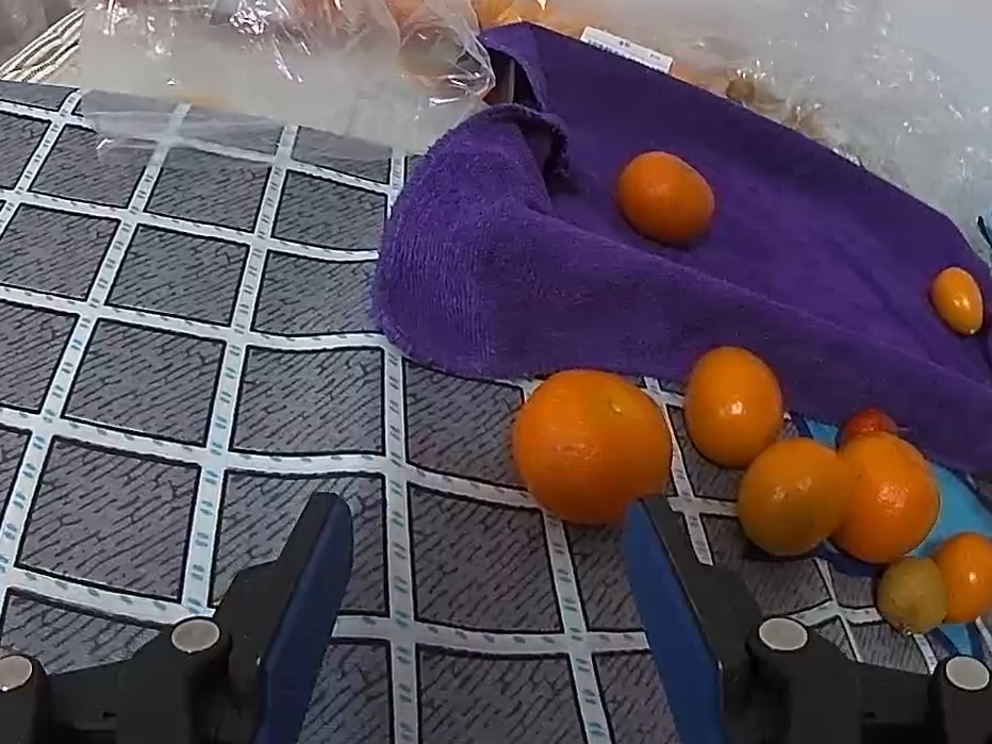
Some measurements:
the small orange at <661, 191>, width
about 40 mm
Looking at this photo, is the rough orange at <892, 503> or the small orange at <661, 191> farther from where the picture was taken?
the small orange
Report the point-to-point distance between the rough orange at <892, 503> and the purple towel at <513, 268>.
about 129 mm
